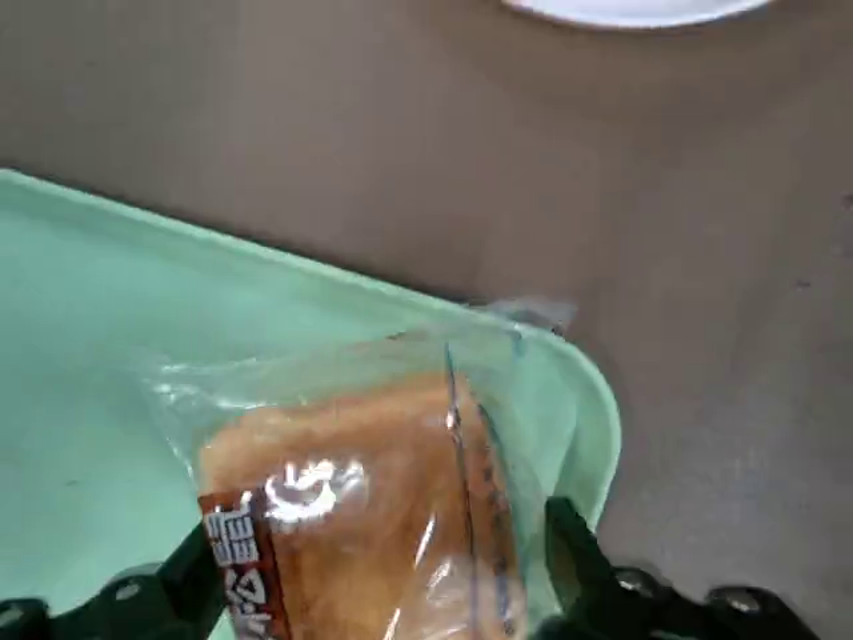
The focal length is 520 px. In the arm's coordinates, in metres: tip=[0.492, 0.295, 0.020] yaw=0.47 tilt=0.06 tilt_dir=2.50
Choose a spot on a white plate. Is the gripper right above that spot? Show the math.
White plate: pixel (617, 19)
Going straight down, the gripper lands at: (399, 503)
Error right in the image: about 0.064 m
Error up in the image: about 0.141 m
Image right, in the arm's axes = (cos(yaw), sin(yaw)) = (cos(0.47), sin(0.47)) = (0.892, 0.453)
Image up, in the arm's axes = (-sin(yaw), cos(yaw)) = (-0.453, 0.892)
Move = error right * image right + error up * image up = 0.064 * (0.892, 0.453) + 0.141 * (-0.453, 0.892) = (-0.007, 0.155) m
New position = tip + move = (0.492, 0.295) + (-0.007, 0.155) = (0.485, 0.450) m
Length of the move = sqrt((-0.007)^2 + 0.155^2) = 0.155 m
Lined up (within 0.02 m)? 0.155 >= 0.02, so no
